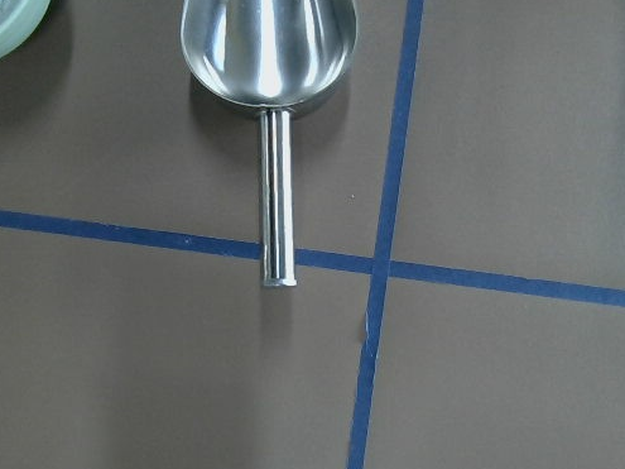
Prompt: what is distance of the point at <374, 206> to the camera
Answer in a sentence.
Response: In this image, the depth of the point at <374, 206> is roughly 14.0 inches.

Prompt: Checking: how far is the point at <580, 34> from the point at <374, 206>? Answer in a sentence.
Response: distance from the point at <580, 34> to the point at <374, 206> is roughly 6.5 inches

Prompt: Give an estimate of the distance between the point at <359, 132> and the point at <399, 230>. Answer in a sentence.
Response: The distance of the point at <359, 132> from the point at <399, 230> is about 2.6 inches.

Prompt: Estimate depth: the point at <91, 310>. Answer in a sentence.
Response: The point at <91, 310> lies at roughly 13.8 inches from the camera.

Prompt: Can you tell how far the point at <359, 132> is from the camera? Answer in a sentence.
Response: Along the camera's viewing axis, the point at <359, 132> is 14.1 inches out.

Prompt: I need to know: is the point at <580, 34> over 30 inches from the camera?
Response: no

